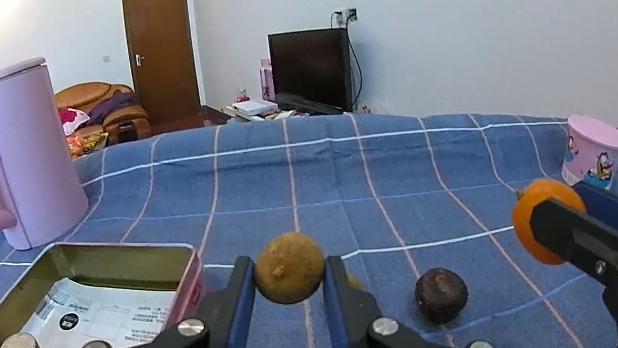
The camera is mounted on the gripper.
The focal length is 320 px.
<question>Can you estimate how wide the yellow-brown fruit near (290, 270) actually is? Tell me briefly.</question>
<answer>It measures about 2.4 centimetres.</answer>
<question>Which is more close to camera, the dark purple fruit near (441, 294) or the open tin box near (123, 261)? Tell me briefly.</question>
<answer>It's the dark purple fruit.</answer>
<question>Which object lies further away from the lens, the blue checked cloth near (402, 167) or the yellow-brown fruit near (290, 270)? Tell me briefly.</question>
<answer>The blue checked cloth, by depth.</answer>
<question>Based on this photo, what's the distance between the yellow-brown fruit near (290, 270) and the open tin box near (123, 261)? Tell me briefly.</question>
<answer>Around 17.7 centimetres, point to point.</answer>
<question>How much distance separates the camera from the lilac kettle near (18, 151)? Tell me briefly.</question>
<answer>Roughly 26.3 centimetres.</answer>
